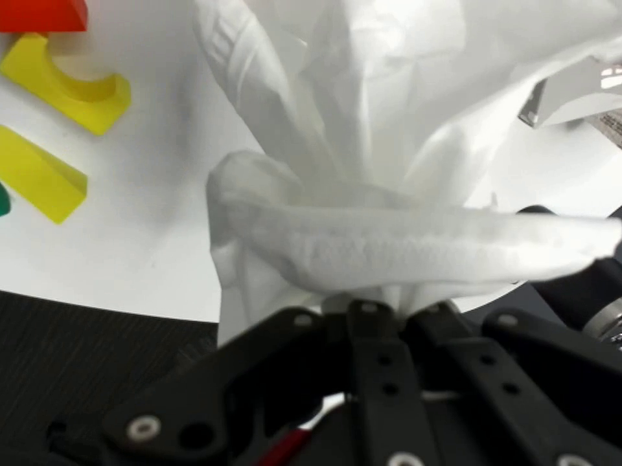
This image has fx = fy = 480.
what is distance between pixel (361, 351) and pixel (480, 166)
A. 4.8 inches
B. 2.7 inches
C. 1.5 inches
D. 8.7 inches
B
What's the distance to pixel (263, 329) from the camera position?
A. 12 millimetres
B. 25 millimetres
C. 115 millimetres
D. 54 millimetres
C
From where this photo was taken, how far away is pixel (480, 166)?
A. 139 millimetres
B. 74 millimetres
A
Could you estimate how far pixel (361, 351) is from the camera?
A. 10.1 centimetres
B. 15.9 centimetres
A
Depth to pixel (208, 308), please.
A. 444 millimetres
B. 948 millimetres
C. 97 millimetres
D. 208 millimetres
A
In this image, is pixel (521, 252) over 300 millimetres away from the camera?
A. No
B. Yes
A
